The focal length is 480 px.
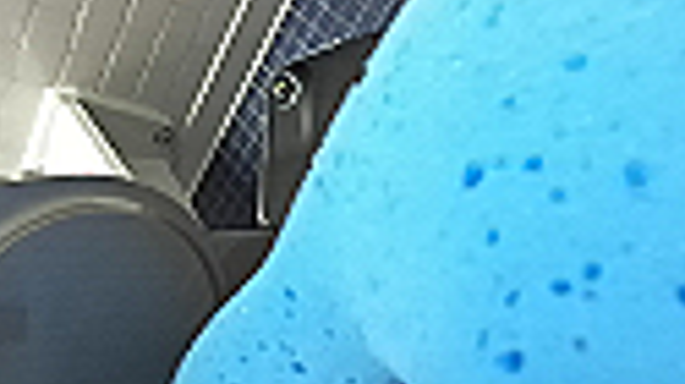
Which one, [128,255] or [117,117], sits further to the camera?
[117,117]

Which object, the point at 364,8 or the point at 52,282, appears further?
the point at 364,8

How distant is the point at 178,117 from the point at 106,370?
121.0cm

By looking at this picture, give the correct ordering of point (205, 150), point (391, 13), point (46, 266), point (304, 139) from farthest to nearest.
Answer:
1. point (205, 150)
2. point (391, 13)
3. point (304, 139)
4. point (46, 266)

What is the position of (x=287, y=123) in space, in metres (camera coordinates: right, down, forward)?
(-0.084, -0.107, 0.752)

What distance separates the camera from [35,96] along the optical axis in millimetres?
1094

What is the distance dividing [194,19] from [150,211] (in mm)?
1136

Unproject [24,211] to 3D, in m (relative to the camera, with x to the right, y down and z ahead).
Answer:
(-0.110, 0.007, 0.171)

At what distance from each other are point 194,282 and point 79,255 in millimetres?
50

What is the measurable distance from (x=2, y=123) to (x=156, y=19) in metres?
0.409

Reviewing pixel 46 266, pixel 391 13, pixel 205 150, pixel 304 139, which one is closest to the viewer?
pixel 46 266

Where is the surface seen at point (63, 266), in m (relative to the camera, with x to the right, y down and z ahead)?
(-0.101, 0.027, 0.178)

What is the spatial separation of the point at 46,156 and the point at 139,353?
1.063 metres

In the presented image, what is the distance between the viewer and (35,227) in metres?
0.171

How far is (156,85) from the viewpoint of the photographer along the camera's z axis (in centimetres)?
124.6

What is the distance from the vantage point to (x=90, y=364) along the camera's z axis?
0.606 ft

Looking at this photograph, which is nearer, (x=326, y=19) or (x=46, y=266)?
(x=46, y=266)

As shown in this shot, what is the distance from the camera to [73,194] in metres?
0.183

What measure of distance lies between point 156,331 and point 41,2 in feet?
3.458

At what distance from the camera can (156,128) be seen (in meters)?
1.201

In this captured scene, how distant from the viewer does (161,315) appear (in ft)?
0.671

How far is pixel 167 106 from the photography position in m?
1.292

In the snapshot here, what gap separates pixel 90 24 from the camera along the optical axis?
1.072 m
